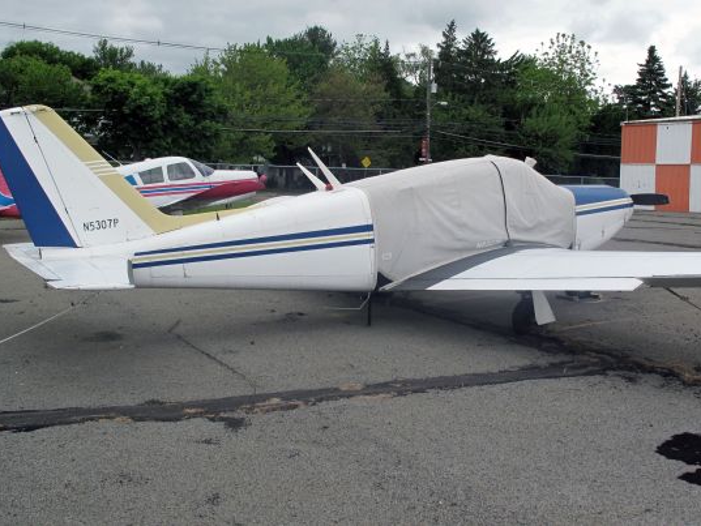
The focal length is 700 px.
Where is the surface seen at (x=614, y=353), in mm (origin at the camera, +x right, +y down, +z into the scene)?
(2901, 991, 7598)

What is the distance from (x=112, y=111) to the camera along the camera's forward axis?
147 feet

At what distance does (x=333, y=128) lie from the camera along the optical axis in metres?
71.8

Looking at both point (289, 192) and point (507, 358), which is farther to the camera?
point (289, 192)

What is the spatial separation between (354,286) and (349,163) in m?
64.7

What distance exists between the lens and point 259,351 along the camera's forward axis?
7.68 meters

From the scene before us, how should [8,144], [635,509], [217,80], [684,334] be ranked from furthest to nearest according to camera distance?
[217,80]
[684,334]
[8,144]
[635,509]

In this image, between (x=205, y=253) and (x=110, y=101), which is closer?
(x=205, y=253)

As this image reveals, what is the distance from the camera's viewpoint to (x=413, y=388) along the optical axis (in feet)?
20.9

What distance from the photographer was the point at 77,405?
19.4ft

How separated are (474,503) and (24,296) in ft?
29.1

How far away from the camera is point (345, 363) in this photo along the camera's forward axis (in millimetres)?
7200

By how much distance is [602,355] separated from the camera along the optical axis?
7.49 meters

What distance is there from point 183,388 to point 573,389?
356 centimetres

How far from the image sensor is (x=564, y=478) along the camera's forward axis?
446 cm

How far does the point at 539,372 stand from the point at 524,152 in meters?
60.5

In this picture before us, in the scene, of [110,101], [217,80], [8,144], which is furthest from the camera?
[217,80]

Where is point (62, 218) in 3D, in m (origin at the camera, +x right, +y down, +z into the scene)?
(-2.98, -0.46, 7.30)

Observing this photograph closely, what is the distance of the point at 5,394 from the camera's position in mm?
6184

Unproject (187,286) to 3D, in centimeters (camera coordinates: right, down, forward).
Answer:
(-172, 25, 740)

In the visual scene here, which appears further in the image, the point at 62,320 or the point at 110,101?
the point at 110,101

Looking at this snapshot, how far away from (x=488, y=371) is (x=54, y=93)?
172 ft

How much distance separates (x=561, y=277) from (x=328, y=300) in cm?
394
